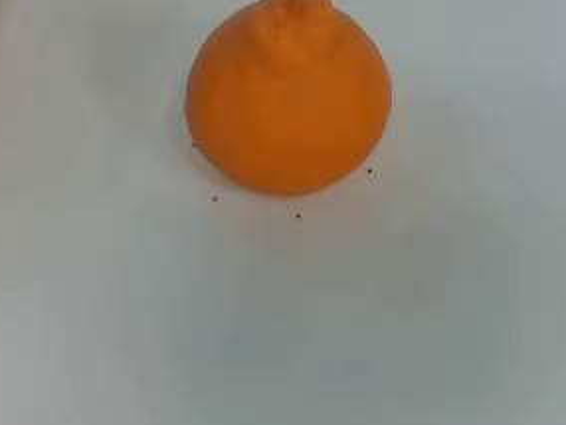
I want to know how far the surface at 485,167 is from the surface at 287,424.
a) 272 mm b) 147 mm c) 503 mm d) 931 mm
b

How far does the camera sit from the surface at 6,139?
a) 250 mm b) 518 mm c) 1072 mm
b

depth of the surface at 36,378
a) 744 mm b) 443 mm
b

